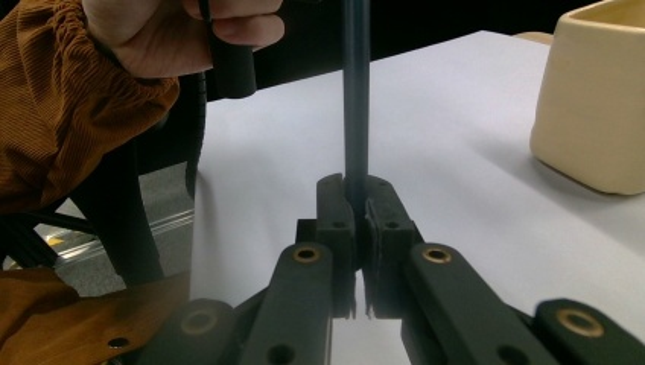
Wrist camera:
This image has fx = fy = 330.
[request] Can you see whether the point at (423, 274) or the cup at (594, 99) is farther from the camera?
[reply] The cup at (594, 99).
[request] Answer this for the image: the point at (34, 239) closer to the camera than the point at (510, 230)? Write 1 for yes and 0 for no.
[reply] 0
[request] When you look at this picture and think about how far things are from the camera, which would you say is nearer, the point at (102, 146) or the point at (114, 20)?
[reply] The point at (114, 20).
